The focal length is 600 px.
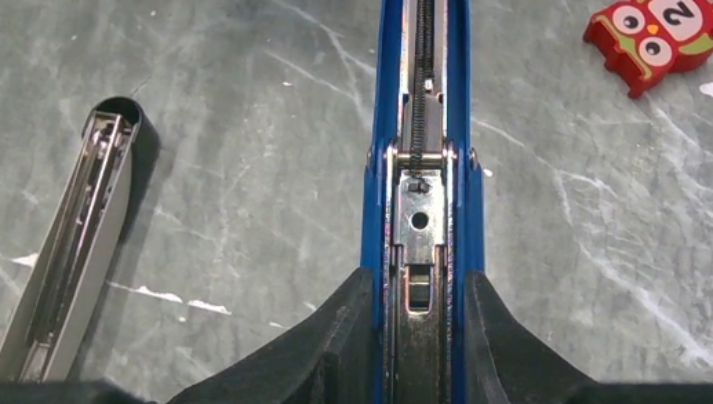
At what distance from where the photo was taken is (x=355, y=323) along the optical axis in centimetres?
11.0

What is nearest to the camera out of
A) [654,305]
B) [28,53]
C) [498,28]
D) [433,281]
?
[433,281]

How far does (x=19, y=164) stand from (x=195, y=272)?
0.112 meters

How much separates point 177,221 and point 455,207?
0.209 meters

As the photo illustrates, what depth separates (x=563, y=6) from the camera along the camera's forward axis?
33.5cm

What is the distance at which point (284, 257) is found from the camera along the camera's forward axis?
0.306 meters

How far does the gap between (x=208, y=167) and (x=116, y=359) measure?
0.337 ft

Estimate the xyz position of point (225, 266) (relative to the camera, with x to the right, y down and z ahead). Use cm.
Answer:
(-6.3, 3.2, 30.8)

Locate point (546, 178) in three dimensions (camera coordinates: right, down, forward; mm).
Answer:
(100, -12, 304)

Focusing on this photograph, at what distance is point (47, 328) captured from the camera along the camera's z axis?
0.931 feet

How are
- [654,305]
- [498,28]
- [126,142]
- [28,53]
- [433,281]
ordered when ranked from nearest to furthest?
[433,281] → [654,305] → [126,142] → [498,28] → [28,53]

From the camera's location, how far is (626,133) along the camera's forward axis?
0.308m

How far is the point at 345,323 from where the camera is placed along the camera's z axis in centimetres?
10.8

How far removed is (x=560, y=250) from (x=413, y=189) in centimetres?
17.6

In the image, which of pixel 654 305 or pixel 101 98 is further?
pixel 101 98

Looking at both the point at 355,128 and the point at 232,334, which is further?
the point at 355,128

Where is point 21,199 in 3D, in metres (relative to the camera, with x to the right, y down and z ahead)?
(-0.169, -0.001, 0.330)

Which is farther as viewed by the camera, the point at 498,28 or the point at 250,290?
the point at 498,28

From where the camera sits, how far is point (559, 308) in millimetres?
284

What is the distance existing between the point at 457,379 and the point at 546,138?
8.29 inches

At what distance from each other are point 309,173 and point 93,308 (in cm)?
12.3

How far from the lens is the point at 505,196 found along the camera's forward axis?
30.4cm

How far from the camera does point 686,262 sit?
283 mm
